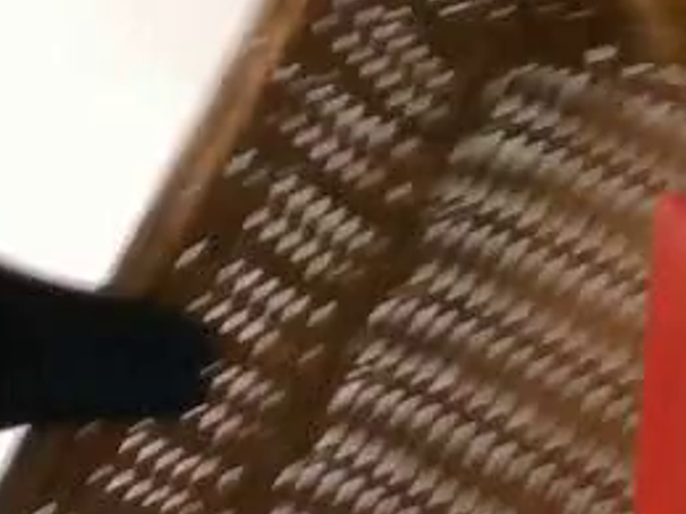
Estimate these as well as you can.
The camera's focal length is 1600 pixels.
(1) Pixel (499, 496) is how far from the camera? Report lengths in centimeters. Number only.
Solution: 46.5
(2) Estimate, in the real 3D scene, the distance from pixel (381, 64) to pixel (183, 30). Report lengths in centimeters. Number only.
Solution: 16.6
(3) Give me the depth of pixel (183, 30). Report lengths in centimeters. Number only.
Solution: 61.6
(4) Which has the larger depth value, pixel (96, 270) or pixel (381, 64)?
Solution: pixel (96, 270)
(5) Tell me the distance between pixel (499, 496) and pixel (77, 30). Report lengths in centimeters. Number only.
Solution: 27.3
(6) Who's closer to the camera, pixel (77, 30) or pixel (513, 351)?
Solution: pixel (513, 351)
